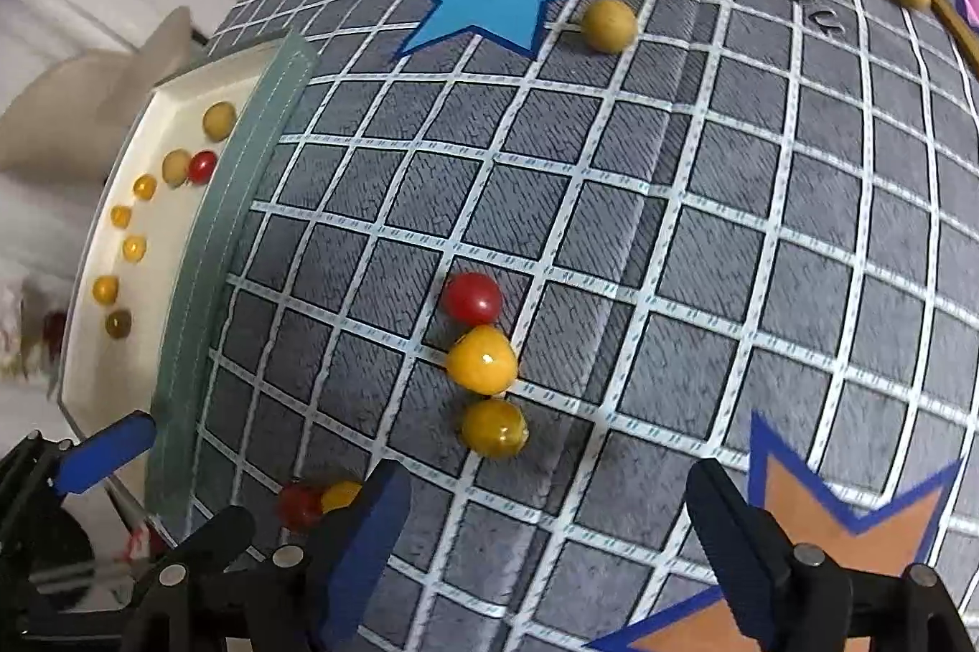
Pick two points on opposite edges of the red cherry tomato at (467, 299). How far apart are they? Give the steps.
True span ≈ 2.1 cm
Edge pixels: (442, 299), (502, 299)
Span in the image = 502 - 442 = 60 px
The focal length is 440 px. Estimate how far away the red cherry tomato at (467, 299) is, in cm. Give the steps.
Depth = focal length * true span / span in the image = 440 * 2.1 / 60 = 15.4 cm
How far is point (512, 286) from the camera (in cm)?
16.4
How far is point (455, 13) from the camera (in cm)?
19.2
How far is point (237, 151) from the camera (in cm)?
17.5
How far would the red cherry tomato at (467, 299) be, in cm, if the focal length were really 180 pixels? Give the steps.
Depth = focal length * true span / span in the image = 180 * 2.1 / 60 = 6.3 cm
